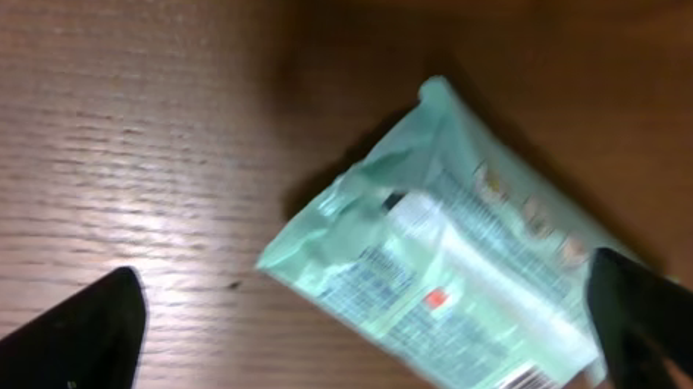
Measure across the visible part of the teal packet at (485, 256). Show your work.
Actual size: about 7.7 cm
Opposite edges: (396, 354), (551, 186)
Apparent size = sqrt((551 - 396)^2 + (354 - 186)^2) = 229 px
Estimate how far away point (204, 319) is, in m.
0.17
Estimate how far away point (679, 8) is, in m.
0.16
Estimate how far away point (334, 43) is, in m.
0.15
